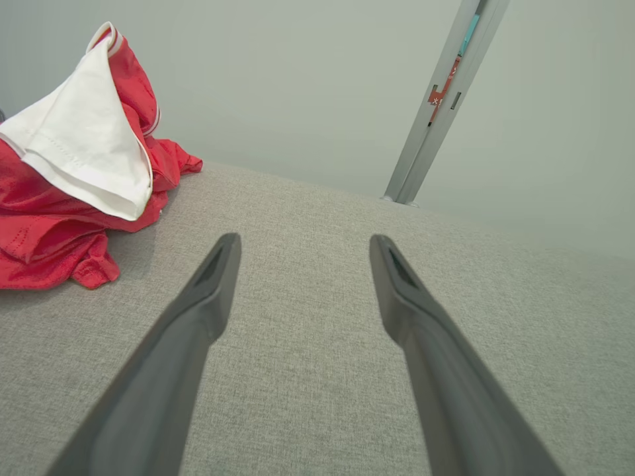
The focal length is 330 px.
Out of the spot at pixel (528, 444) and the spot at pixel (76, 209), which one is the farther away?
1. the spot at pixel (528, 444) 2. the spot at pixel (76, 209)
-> 2
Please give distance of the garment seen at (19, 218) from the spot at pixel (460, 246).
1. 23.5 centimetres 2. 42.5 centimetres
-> 2
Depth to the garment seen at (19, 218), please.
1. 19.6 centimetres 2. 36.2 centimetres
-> 1
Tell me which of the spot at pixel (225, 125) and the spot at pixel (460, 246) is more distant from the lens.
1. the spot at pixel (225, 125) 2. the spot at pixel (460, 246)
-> 1
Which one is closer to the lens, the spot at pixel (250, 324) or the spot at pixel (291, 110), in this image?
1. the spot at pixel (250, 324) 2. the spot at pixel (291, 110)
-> 1
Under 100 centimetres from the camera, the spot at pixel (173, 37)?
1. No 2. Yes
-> 2
